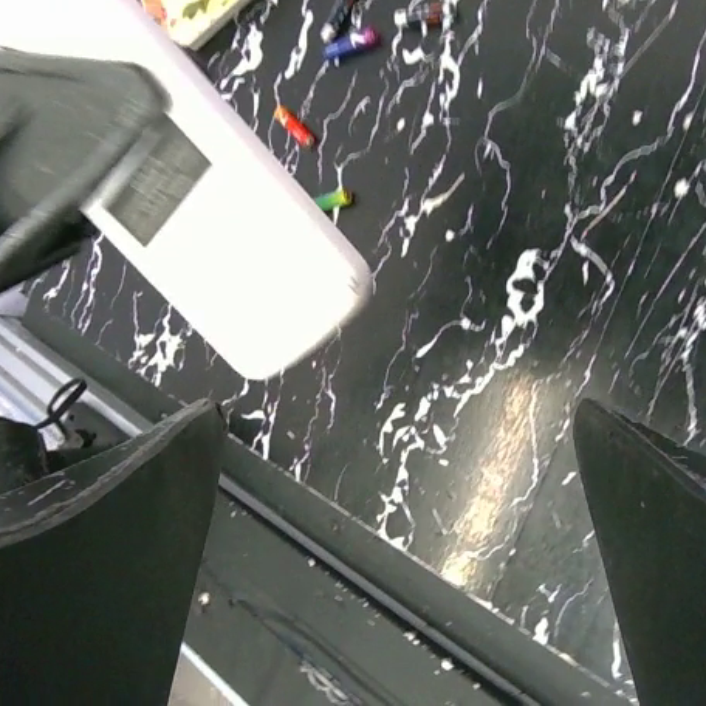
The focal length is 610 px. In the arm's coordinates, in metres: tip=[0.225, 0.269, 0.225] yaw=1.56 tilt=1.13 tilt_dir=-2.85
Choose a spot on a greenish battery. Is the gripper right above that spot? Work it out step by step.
Greenish battery: pixel (333, 200)
Going straight down, the gripper lands at: (619, 432)
Error right in the image ≈ -0.179 m
Error up in the image ≈ 0.164 m
Image right, in the arm's axes = (cos(yaw), sin(yaw)) = (cos(1.56), sin(1.56)) = (0.011, 1.000)
Image up, in the arm's axes = (-sin(yaw), cos(yaw)) = (-1.000, 0.011)
Move = error right × image right + error up × image up = -0.179 × (0.011, 1.000) + 0.164 × (-1.000, 0.011) = (-0.166, -0.177) m
Goal = tip + move = (0.225, 0.269) + (-0.166, -0.177) = (0.059, 0.092) m
Distance to move = √((-0.166)² + (-0.177)²) = 0.243 m
Lined up (within 0.02 m)? 0.243 ≥ 0.02, so no
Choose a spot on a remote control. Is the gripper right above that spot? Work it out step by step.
Remote control: pixel (226, 219)
Going straight down, the gripper lands at: (619, 432)
Error right in the image ≈ -0.040 m
Error up in the image ≈ 0.053 m
Image right, in the arm's axes = (cos(yaw), sin(yaw)) = (cos(1.56), sin(1.56)) = (0.011, 1.000)
Image up, in the arm's axes = (-sin(yaw), cos(yaw)) = (-1.000, 0.011)
Move = error right × image right + error up × image up = -0.040 × (0.011, 1.000) + 0.053 × (-1.000, 0.011) = (-0.053, -0.039) m
Goal = tip + move = (0.225, 0.269) + (-0.053, -0.039) = (0.172, 0.230) m
Distance to move = √((-0.053)² + (-0.039)²) = 0.066 m
Lined up (within 0.02 m)? 0.066 ≥ 0.02, so no
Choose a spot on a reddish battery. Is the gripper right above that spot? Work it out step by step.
Reddish battery: pixel (294, 124)
Going straight down, the gripper lands at: (619, 432)
Error right in the image ≈ -0.212 m
Error up in the image ≈ 0.230 m
Image right, in the arm's axes = (cos(yaw), sin(yaw)) = (cos(1.56), sin(1.56)) = (0.011, 1.000)
Image up, in the arm's axes = (-sin(yaw), cos(yaw)) = (-1.000, 0.011)
Move = error right × image right + error up × image up = -0.212 × (0.011, 1.000) + 0.230 × (-1.000, 0.011) = (-0.232, -0.209) m
Goal = tip + move = (0.225, 0.269) + (-0.232, -0.209) = (-0.007, 0.060) m
Distance to move = √((-0.232)² + (-0.209)²) = 0.312 m
Lined up (within 0.02 m)? 0.312 ≥ 0.02, so no
